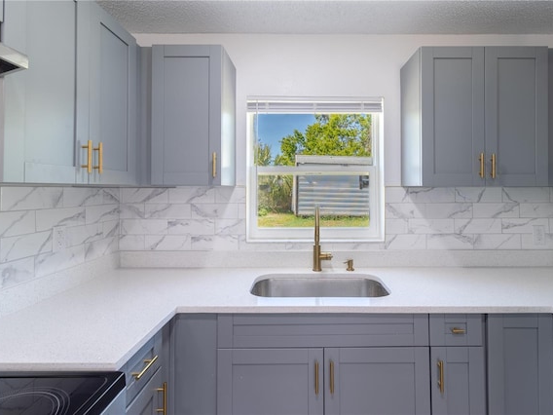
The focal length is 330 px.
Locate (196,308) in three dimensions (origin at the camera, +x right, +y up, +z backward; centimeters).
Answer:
(-35, -44, -146)

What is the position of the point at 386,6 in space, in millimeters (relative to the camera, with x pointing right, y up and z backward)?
(609, 1117, -1846)

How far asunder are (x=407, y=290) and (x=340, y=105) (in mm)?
1243

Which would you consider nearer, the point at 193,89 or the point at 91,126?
the point at 91,126

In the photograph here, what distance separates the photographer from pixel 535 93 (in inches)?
71.5

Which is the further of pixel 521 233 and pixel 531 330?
pixel 521 233

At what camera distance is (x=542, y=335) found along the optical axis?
1.43 metres

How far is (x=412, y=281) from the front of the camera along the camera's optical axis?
1.82 metres

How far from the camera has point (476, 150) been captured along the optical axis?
1.82 m

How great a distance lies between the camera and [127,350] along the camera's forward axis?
3.45 ft

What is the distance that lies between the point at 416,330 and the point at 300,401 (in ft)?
1.95

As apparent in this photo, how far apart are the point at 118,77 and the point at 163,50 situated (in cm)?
34

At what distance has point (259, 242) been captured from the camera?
7.18 ft

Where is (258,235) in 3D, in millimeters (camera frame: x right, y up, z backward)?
(-121, -187, -2257)

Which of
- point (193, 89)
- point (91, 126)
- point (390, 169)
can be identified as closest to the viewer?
point (91, 126)

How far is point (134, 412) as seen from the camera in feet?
3.75

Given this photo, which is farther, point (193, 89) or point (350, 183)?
point (350, 183)

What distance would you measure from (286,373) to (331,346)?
23 cm

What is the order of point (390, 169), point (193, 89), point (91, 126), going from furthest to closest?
point (390, 169), point (193, 89), point (91, 126)

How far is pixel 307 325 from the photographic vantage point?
1.47 m

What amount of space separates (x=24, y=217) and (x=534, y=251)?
2.81m

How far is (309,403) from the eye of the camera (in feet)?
4.77

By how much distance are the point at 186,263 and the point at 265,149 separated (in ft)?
2.99
